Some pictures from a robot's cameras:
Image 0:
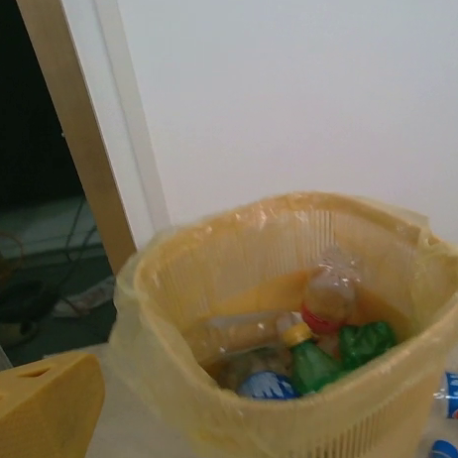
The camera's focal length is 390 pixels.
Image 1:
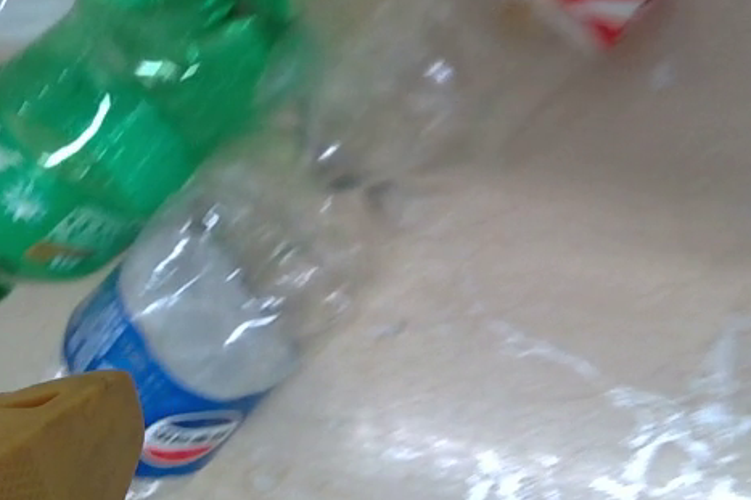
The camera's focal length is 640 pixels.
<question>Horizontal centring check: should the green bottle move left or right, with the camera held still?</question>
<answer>Right.</answer>
